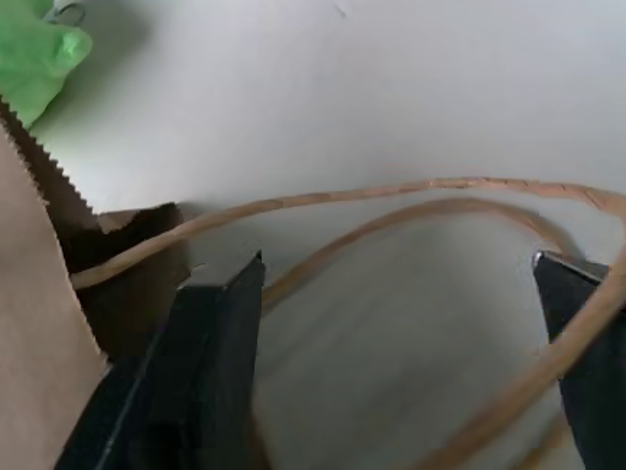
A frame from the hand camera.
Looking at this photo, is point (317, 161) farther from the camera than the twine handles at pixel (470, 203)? Yes.
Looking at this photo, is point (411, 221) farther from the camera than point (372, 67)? No.
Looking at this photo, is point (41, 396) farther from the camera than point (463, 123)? No.
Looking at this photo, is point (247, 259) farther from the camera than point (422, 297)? No.
